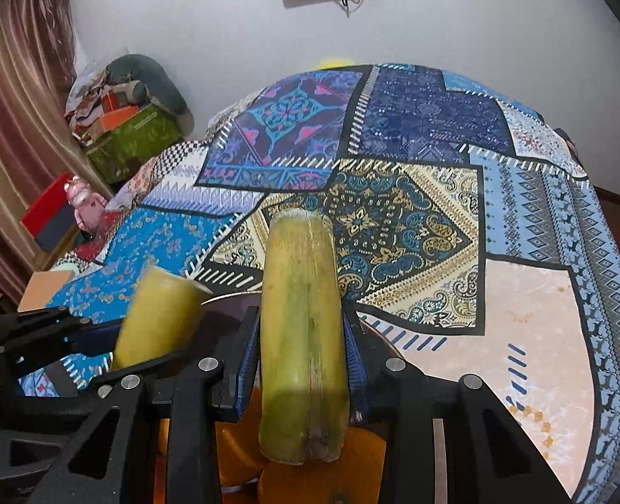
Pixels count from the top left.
1. Report the depth value at point (491, 368). Report lengths in centimetres.
11.9 centimeters
2. Depth to point (255, 196), please. Report lengths in centimetres.
30.2 centimeters
3. Is there a patchwork cloth in this image?
yes
